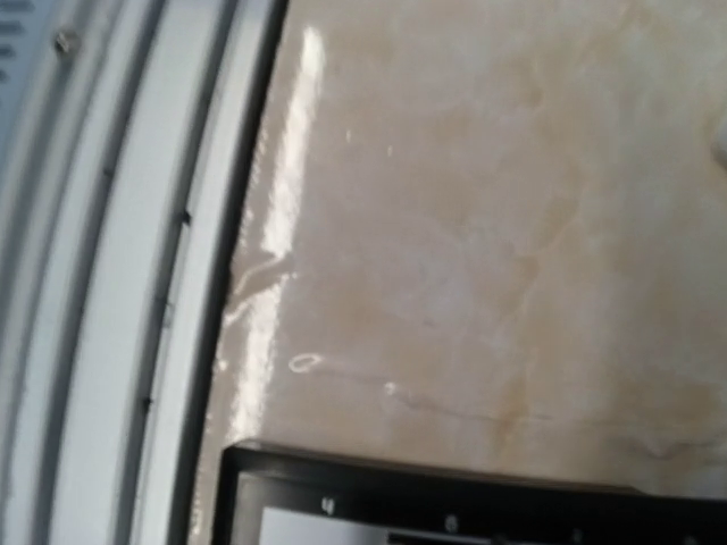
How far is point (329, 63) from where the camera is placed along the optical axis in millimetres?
186

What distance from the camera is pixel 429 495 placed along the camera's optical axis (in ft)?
0.46

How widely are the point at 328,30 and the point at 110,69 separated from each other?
0.261 ft

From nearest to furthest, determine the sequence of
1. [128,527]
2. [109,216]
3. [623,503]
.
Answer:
1. [623,503]
2. [128,527]
3. [109,216]

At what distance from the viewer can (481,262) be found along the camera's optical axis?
0.550 feet

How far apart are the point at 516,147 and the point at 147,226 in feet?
0.39

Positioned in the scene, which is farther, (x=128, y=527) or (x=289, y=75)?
(x=289, y=75)

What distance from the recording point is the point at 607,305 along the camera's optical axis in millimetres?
161

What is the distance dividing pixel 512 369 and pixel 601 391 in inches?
1.05

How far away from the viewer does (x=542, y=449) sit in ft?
0.51

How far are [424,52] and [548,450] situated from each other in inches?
5.10

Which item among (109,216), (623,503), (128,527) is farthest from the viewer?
(109,216)

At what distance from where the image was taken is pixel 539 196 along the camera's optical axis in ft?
0.56

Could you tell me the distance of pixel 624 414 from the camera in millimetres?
155

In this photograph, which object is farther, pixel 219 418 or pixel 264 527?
pixel 219 418

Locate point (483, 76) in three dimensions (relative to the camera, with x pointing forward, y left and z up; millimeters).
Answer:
(180, -40, 64)

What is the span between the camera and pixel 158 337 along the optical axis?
172 mm

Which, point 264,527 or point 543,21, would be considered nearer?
point 264,527

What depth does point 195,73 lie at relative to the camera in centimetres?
18.9

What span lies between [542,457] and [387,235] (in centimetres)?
7.8

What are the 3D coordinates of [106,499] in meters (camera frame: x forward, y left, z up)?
(0.163, 0.077, -0.069)

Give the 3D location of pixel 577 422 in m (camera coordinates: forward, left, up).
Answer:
(0.155, -0.062, -0.042)
